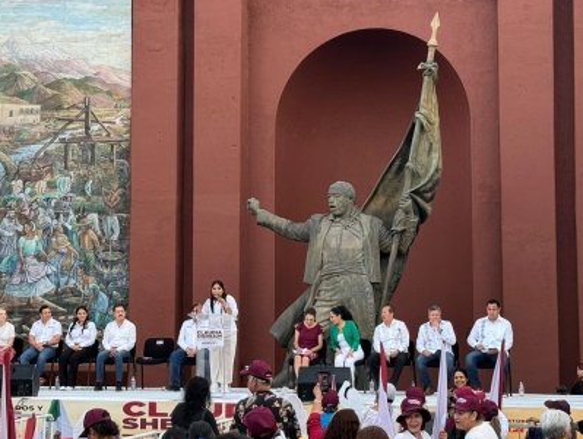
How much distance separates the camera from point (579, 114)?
17.6 meters

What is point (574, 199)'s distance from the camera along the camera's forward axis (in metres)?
17.7

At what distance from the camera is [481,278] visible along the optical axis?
18.1 metres

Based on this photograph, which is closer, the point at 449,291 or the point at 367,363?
the point at 367,363

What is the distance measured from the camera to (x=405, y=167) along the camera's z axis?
16.2 meters

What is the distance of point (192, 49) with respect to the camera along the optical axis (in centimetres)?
1904

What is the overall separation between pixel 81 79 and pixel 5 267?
2.89 m

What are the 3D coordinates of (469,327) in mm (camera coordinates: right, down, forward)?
(2481, 1495, 18876)

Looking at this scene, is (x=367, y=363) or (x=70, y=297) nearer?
(x=367, y=363)

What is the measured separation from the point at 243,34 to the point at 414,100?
9.00ft

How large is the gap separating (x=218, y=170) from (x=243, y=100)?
41.8 inches

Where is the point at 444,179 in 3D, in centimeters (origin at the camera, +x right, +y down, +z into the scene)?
(220, -58, 1940)

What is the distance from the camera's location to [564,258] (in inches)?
705

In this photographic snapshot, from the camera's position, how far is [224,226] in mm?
18327

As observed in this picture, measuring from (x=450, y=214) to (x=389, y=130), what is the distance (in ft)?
5.07

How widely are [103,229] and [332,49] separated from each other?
4.14 metres

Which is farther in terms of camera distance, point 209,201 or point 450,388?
point 209,201

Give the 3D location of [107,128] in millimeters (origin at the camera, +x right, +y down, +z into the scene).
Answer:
(-2619, -1299, 19083)

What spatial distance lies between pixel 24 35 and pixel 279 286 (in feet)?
17.1

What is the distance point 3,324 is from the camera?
17.3 meters

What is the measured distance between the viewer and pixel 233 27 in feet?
61.0
